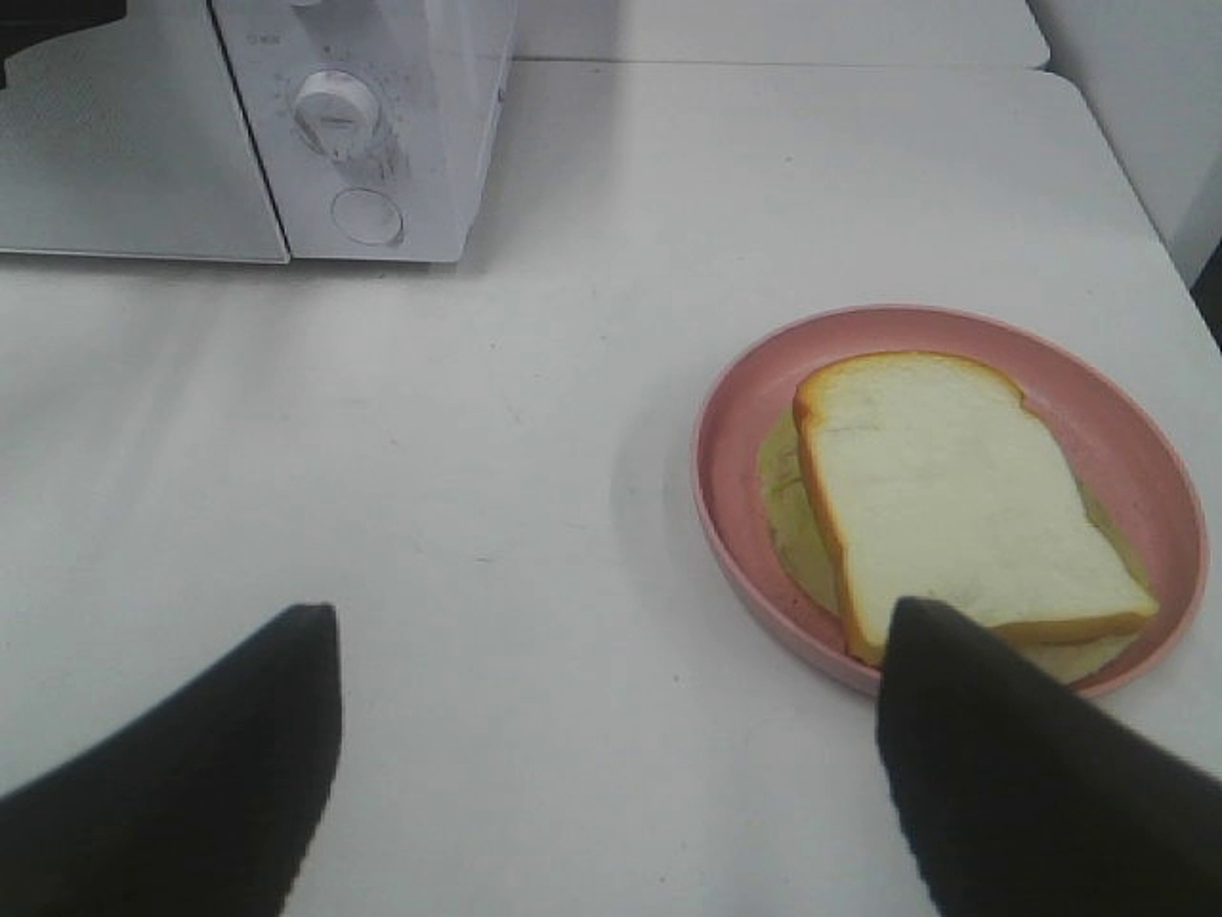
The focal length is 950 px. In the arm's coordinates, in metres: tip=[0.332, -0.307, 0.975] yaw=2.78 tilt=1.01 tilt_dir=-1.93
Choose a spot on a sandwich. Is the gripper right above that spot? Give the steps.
Sandwich: at (946, 497)
Where the gripper would land: below the picture
Error right in the picture ≈ 0.137 m
Error up in the picture ≈ 0.152 m
Picture right, in the arm's axes = (cos(yaw), sin(yaw)) = (cos(2.78), sin(2.78)) = (-0.935, 0.354)
Picture up, in the arm's axes = (-sin(yaw), cos(yaw)) = (-0.354, -0.935)
Move = error right · picture right + error up · picture up = 0.137 · (-0.935, 0.354) + 0.152 · (-0.354, -0.935) = (-0.182, -0.094) m
Target = tip + move = (0.332, -0.307) + (-0.182, -0.094) = (0.150, -0.401) m
Distance to move = √((-0.182)² + (-0.094)²) = 0.205 m
Lined up (within 0.02 m)? 0.205 ≥ 0.02, so no
